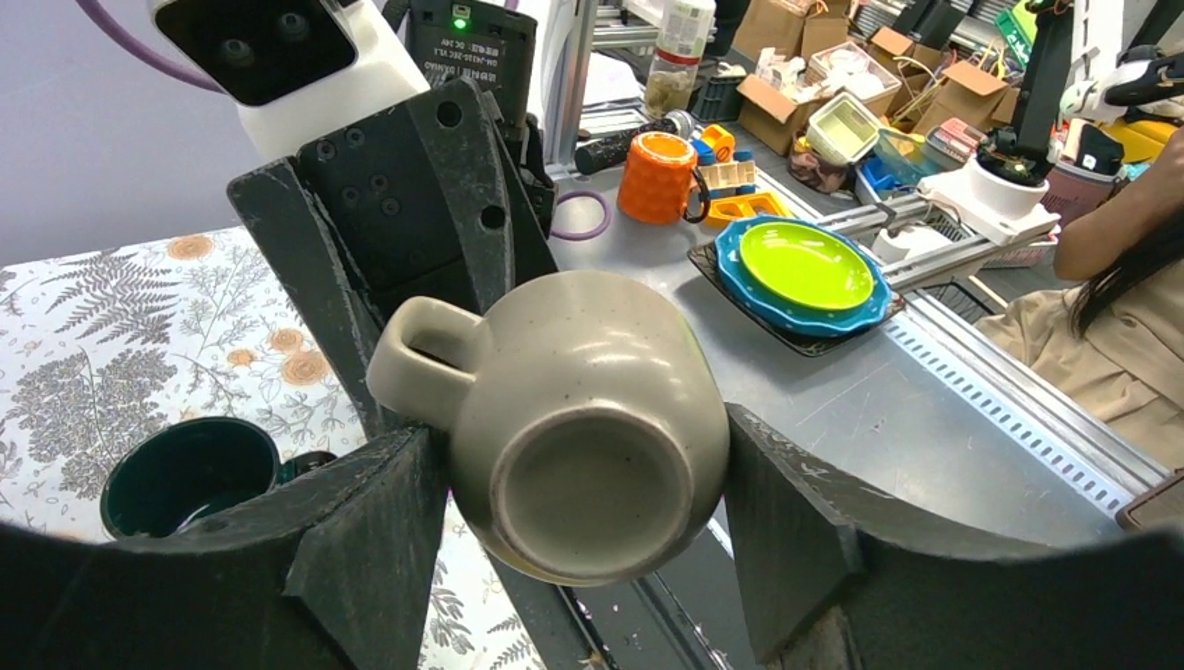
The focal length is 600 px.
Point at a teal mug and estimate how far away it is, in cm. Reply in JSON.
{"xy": [189, 476], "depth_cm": 38.3}
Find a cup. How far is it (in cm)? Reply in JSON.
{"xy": [587, 420], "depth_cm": 10.9}
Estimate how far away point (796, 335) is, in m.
0.630
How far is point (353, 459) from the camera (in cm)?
10.2
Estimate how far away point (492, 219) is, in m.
0.175
